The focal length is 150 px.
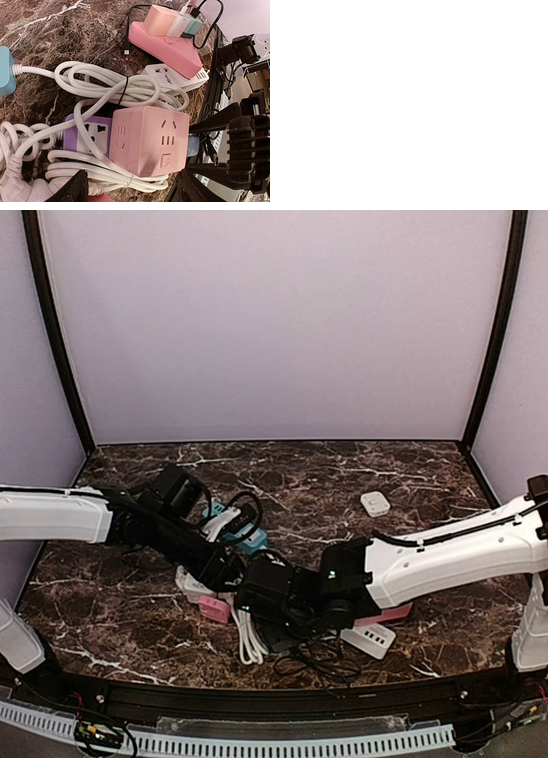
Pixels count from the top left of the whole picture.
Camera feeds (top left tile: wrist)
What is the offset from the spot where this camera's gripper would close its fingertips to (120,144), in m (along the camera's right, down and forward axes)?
(-0.013, -0.014, 0.039)

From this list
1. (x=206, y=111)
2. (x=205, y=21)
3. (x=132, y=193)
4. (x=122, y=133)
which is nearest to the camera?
(x=122, y=133)

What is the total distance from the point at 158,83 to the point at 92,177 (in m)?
0.131

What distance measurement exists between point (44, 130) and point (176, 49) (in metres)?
0.204

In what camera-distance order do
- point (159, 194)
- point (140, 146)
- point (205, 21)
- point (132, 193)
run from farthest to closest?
point (205, 21), point (159, 194), point (132, 193), point (140, 146)

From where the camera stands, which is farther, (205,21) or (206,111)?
(205,21)

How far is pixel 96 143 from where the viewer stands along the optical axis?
0.488 ft

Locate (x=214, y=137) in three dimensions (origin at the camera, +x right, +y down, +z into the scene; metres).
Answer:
(0.208, 0.089, 0.317)

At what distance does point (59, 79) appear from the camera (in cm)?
13.9

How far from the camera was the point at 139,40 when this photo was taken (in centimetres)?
21.4

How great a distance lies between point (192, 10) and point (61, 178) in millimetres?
317

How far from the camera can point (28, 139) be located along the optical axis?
10.3cm

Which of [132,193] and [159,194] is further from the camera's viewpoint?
[159,194]

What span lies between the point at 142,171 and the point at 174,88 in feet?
0.394

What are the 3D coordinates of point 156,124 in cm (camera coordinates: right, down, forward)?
(2.0, 1.9, 11.6)

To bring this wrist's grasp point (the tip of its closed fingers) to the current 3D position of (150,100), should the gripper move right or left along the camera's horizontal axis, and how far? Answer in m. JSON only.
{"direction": "right", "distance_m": 0.019}

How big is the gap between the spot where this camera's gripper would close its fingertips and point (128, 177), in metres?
0.073

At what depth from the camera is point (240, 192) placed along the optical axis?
0.414 meters

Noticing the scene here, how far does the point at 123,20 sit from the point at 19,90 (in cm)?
20.5

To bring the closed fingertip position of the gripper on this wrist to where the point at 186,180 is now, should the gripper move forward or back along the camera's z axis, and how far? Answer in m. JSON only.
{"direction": "back", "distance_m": 0.020}

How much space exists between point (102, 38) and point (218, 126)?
0.199 m

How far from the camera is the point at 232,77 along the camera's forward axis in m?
0.432

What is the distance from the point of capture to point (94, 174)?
13.3 centimetres

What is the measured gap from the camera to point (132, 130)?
11.9cm

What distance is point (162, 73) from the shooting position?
210 millimetres

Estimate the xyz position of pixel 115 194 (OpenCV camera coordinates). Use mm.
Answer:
(-23, 131, 175)
